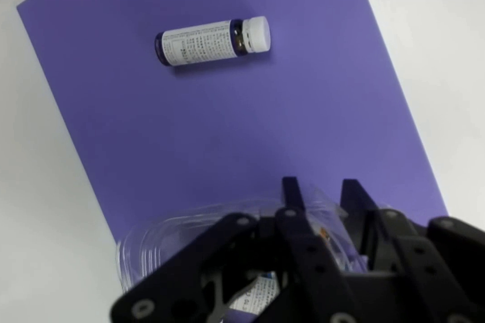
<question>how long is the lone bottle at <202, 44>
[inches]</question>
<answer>3.2 inches</answer>
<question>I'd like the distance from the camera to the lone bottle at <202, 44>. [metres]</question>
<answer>0.223 metres</answer>
